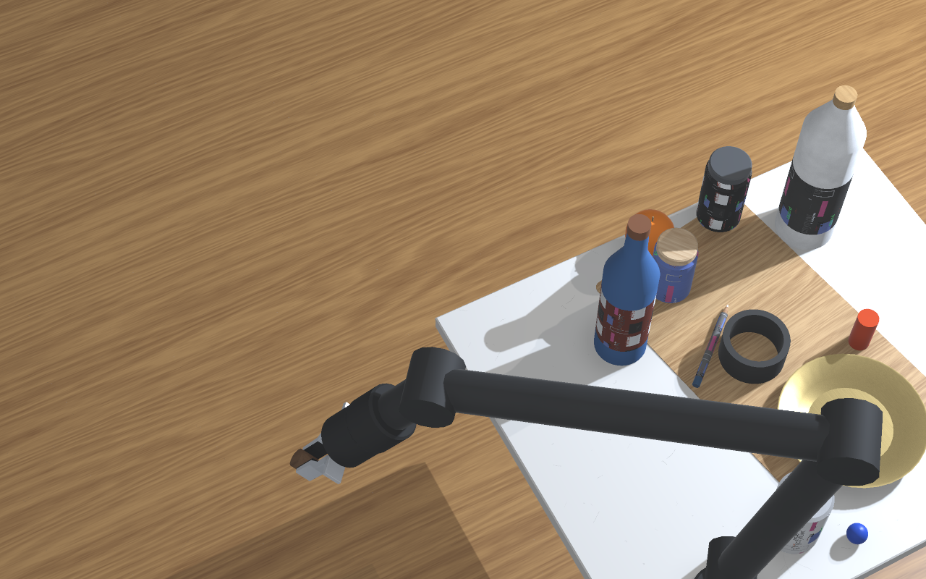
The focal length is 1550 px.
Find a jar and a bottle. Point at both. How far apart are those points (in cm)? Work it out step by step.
Jar: at (676, 263), depth ≈ 218.3 cm
Bottle: at (627, 297), depth ≈ 206.4 cm
Offset across the image ≈ 9.4 cm
Depth offset = 218.3 - 206.4 = 11.9 cm
Total distance = √(offset across the image² + depth offset²) = √(9.4² + 11.9²) = 15.2 cm
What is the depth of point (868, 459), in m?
1.564
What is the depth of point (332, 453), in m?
1.835
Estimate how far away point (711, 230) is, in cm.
233.3
